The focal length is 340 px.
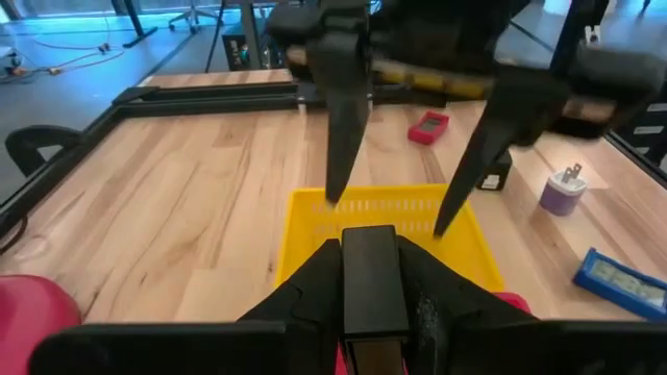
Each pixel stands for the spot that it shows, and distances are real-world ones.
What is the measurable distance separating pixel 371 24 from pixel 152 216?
32.1cm

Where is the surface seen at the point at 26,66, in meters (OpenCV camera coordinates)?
(-3.060, -1.233, 3.309)

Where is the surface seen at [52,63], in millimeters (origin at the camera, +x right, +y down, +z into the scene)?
(-2848, -1285, 3358)

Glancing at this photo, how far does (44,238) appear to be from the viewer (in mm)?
357

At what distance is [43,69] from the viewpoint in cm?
326.5

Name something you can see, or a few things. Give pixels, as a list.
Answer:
- yellow tray (376,221)

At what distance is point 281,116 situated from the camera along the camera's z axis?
1.787 ft

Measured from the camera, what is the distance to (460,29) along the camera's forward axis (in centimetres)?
16.2

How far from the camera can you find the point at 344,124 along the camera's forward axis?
0.170 m

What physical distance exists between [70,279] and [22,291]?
39mm

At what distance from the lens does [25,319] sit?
0.835ft

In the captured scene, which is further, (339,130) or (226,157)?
(226,157)

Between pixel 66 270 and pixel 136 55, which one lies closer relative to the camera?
pixel 66 270

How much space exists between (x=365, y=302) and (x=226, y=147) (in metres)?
0.442

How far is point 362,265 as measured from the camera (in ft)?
0.284

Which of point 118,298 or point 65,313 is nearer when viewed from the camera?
point 65,313

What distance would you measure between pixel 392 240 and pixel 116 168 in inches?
18.83

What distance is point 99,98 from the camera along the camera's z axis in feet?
8.899
